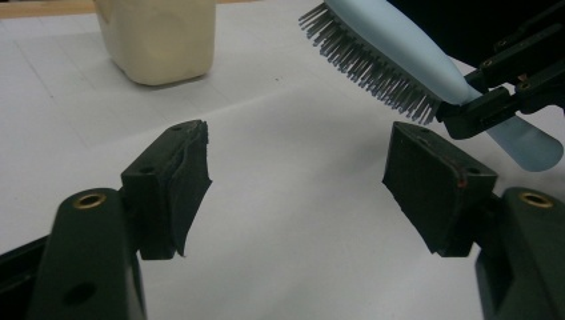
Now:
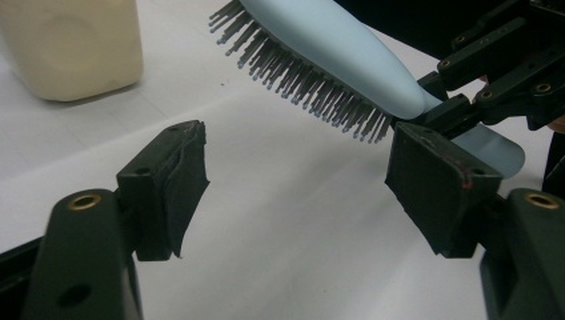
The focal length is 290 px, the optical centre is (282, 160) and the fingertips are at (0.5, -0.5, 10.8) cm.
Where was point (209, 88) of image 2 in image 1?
[266, 82]
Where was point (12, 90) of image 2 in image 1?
[113, 74]
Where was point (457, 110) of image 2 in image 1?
[497, 99]
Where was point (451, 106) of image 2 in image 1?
[491, 96]
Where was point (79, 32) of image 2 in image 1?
[173, 27]
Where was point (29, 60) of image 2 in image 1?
[135, 48]
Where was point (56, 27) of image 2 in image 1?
[159, 22]
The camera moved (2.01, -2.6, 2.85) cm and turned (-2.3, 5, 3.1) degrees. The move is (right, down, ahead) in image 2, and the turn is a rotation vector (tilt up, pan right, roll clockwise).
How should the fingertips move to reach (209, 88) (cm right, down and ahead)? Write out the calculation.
Match in image 1: (266, 82)
Lens distortion: small
Without the rotation = (266, 82) rotated by (2.3, -5, -3.1) degrees = (235, 70)
Parallax in x = 235 - 209 = 26 px
Pixels from centre = 235 - 282 = -47 px
Depth = (focal length * move right - pixels from centre * move ahead) / parallax = (290 * 2.01 - (-47) * 2.85) / 26 = (582.9 - (-133.95)) / 26 = 716.85 / 26 = 27.6 cm
Right of the camera = (x - centre x) * depth / focal length = (209 - 282) * 27.6 / 290 = -6.9 cm
Down from the camera = (y - centre y) * depth / focal length = (88 - 160) * 27.6 / 290 = -6.9 cm
From the fingertips = (right, down, depth) - fingertips = (-6.9, -6.9, 27.6) - (0.5, -0.5, 10.8) = (-7.4, -6.4, 16.8) cm
Would closing now pinch that exact spot? no
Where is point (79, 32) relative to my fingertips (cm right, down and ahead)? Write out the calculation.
Match in image 1: (173, 27)
Lens distortion: small
Without the rotation = (173, 27) rotated by (2.3, -5, -3.1) degrees = (133, 14)
Parallax in x = 133 - 79 = 54 px
Pixels from centre = 133 - 282 = -149 px
Depth = (focal length * move right - pixels from centre * move ahead) / parallax = (290 * 2.01 - (-149) * 2.85) / 54 = (582.9 - (-424.65)) / 54 = 1007.55 / 54 = 18.7 cm
Right of the camera: about -13.3 cm
Down from the camera: about -8.3 cm
From the fingertips = (right, down, depth) - fingertips = (-13.3, -8.3, 18.7) - (0.5, -0.5, 10.8) = (-13.8, -7.8, 7.9) cm
Would closing now pinch that exact spot? no
